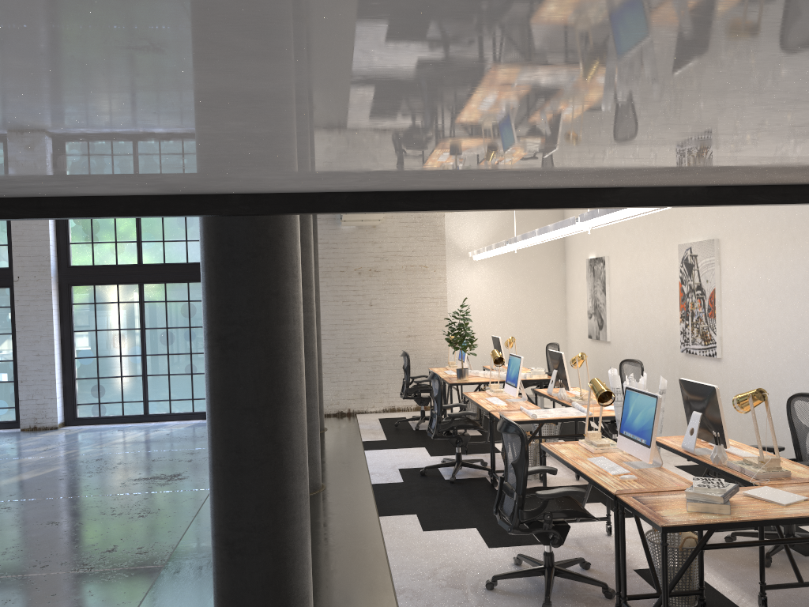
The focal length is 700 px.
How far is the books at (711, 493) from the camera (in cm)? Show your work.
Endpoints: (684, 491), (738, 491)
Real span ≈ 27.5 cm
Span in the image = 738 - 684 = 54 px
Depth = focal length * real span / span in the image = 700 * 27.5 / 54 = 356.5 cm
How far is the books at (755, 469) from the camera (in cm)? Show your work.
Endpoints: (726, 463), (791, 473)
Real span ≈ 39.3 cm
Span in the image = sqrt((791 - 726)^2 + (473 - 463)^2) = 66 px
Depth = focal length * real span / span in the image = 700 * 39.3 / 66 = 416.8 cm
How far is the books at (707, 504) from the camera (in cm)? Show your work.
Endpoints: (686, 501), (730, 504)
Real span ≈ 22.4 cm
Span in the image = sqrt((730 - 686)^2 + (504 - 501)^2) = 44 px
Depth = focal length * real span / span in the image = 700 * 22.4 / 44 = 356.4 cm
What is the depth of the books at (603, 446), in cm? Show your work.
Endpoints: (579, 445), (616, 442)
Real span ≈ 26.0 cm
Span in the image = sqrt((616 - 579)^2 + (445 - 442)^2) = 37 px
Depth = focal length * real span / span in the image = 700 * 26.0 / 37 = 491.9 cm
